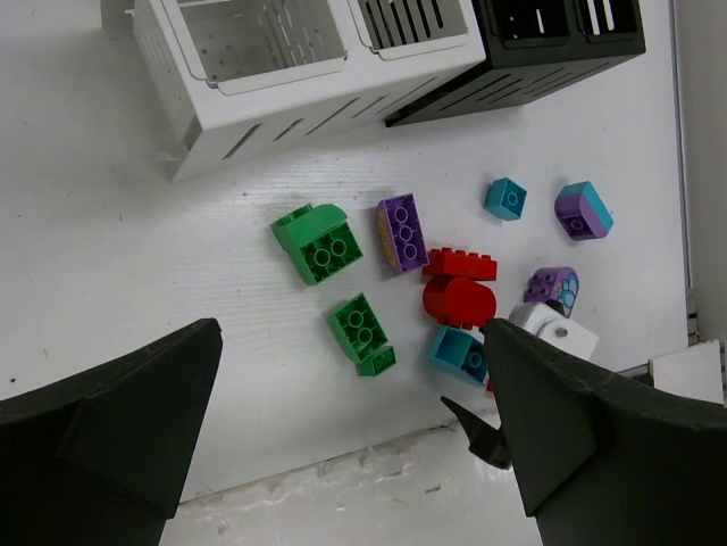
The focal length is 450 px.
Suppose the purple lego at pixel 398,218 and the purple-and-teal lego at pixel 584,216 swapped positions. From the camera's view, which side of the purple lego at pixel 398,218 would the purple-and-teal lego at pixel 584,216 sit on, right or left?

left

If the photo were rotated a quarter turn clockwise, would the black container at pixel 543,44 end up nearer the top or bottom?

bottom

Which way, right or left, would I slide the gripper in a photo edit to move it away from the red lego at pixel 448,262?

left

